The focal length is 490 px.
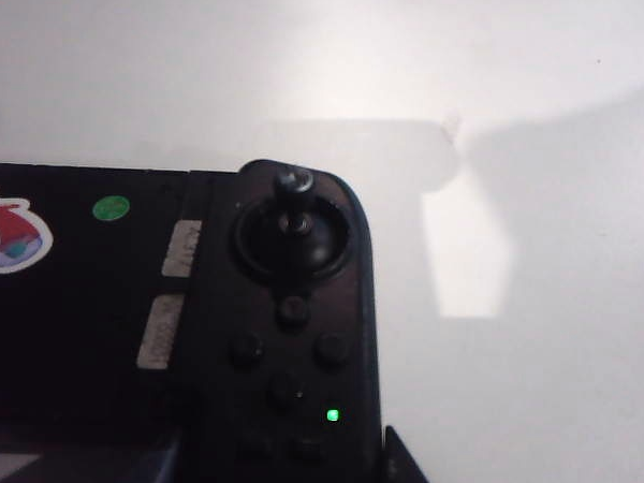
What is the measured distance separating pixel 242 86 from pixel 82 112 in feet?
0.213

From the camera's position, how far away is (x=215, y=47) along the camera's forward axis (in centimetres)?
22.4

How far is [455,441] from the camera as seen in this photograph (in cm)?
13.6

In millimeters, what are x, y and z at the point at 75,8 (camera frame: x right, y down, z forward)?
(-118, -112, 237)

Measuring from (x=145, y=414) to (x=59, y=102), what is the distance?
0.150 meters

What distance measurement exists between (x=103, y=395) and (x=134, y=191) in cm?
6.1

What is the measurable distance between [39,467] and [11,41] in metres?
0.189

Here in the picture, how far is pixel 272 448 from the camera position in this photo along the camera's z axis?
0.096 metres

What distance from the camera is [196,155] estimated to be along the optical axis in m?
0.189

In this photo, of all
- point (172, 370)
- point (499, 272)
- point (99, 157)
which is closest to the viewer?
point (172, 370)

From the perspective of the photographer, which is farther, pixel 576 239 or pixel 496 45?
pixel 496 45

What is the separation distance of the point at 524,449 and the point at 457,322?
4.0 centimetres

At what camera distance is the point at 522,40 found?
234 millimetres

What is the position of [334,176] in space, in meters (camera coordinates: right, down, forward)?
(0.004, -0.019, 0.139)

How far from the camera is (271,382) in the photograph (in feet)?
0.331

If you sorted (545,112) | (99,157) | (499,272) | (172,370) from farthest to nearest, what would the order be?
(545,112)
(99,157)
(499,272)
(172,370)

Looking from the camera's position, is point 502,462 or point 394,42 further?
point 394,42

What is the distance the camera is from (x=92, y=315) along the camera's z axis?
12.2cm

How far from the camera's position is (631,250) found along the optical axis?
0.564 ft

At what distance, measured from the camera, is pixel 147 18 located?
0.767ft

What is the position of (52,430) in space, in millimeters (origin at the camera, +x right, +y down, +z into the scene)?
(-60, 42, 108)

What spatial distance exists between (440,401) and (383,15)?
0.614ft

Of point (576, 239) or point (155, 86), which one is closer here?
point (576, 239)
